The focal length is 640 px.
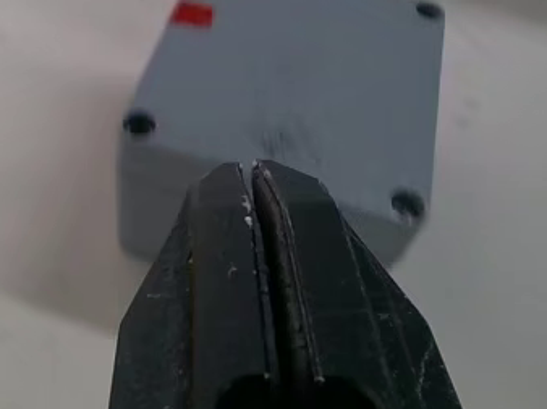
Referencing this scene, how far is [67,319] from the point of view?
16.7 centimetres

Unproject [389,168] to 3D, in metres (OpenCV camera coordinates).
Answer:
(0.026, -0.008, 0.148)

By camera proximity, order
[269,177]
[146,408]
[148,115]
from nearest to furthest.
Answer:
1. [146,408]
2. [269,177]
3. [148,115]

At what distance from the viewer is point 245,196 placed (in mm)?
81

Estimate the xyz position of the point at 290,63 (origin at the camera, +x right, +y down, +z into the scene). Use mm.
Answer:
(4, -36, 160)

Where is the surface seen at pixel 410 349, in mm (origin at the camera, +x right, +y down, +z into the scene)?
(13, 14, 66)

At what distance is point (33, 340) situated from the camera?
0.16m

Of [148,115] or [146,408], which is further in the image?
[148,115]

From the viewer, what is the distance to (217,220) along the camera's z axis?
2.96 inches

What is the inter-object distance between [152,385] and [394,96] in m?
0.12

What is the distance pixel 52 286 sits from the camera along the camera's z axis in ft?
0.56

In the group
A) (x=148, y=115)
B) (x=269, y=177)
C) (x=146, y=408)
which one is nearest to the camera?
(x=146, y=408)

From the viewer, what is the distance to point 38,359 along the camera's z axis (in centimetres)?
16.0

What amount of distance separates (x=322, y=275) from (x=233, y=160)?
2.95 inches

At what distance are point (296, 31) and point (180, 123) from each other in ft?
0.15

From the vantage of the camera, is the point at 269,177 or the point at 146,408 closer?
the point at 146,408

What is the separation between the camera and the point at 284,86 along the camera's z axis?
15.5 cm

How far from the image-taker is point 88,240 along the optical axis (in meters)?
0.18

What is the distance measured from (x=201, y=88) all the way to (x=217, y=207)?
7.9 centimetres

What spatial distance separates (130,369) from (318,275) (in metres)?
0.02

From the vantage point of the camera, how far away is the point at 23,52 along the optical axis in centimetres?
20.9
